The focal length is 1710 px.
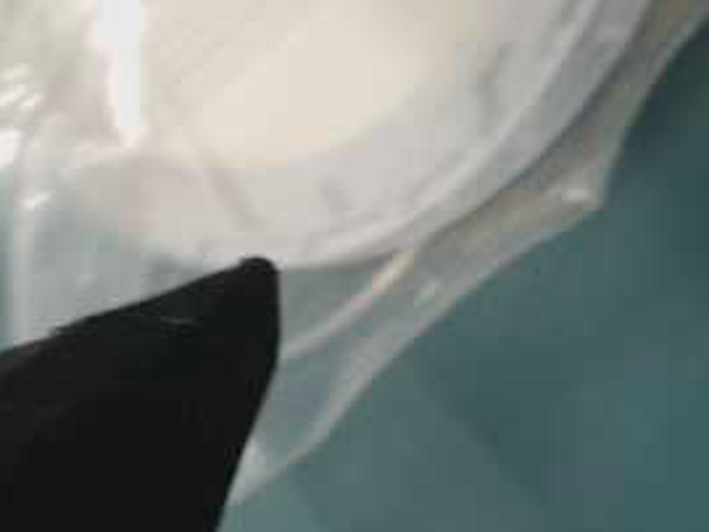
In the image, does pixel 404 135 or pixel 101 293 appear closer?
pixel 404 135

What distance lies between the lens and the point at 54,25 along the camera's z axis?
0.308 metres

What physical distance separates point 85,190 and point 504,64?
101mm

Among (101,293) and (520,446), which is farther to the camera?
(101,293)

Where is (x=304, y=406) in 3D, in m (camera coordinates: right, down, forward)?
(-0.008, 0.022, 0.268)

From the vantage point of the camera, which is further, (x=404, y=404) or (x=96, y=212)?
(x=96, y=212)

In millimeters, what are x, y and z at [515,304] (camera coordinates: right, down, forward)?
(22, 5, 236)

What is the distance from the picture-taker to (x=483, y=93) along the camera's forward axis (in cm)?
23.5

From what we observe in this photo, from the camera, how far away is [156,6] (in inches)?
11.23

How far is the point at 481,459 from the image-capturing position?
0.798 feet

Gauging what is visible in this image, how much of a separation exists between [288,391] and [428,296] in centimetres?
3.5

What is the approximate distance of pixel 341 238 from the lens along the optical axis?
25.7 cm

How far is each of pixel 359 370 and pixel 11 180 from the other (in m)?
0.097

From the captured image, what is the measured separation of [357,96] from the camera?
0.253 m

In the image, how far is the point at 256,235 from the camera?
10.72 inches

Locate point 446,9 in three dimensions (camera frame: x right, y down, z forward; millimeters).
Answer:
(13, -36, 239)

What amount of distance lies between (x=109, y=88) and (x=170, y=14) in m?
0.022

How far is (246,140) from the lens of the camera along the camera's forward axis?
0.892 feet

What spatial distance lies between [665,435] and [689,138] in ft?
0.127

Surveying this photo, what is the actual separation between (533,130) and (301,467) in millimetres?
73

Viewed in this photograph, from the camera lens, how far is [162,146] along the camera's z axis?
11.37 inches
